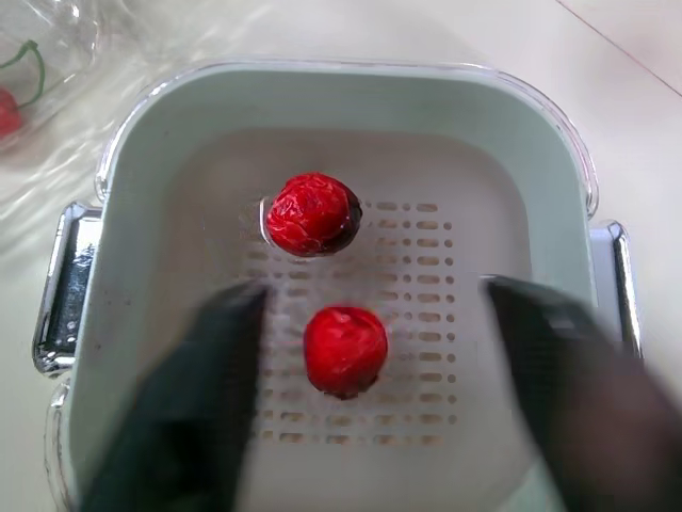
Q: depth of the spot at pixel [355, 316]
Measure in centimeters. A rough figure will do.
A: That's 14 cm.
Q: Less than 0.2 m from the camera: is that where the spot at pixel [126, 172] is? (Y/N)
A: Y
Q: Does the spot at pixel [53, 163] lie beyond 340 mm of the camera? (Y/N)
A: N
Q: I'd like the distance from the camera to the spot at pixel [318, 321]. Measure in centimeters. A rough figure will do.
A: I'd estimate 14 cm.
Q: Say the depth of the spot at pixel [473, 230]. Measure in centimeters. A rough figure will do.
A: Maybe 17 cm.
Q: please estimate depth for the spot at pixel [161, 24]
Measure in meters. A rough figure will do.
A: Approximately 0.22 m.
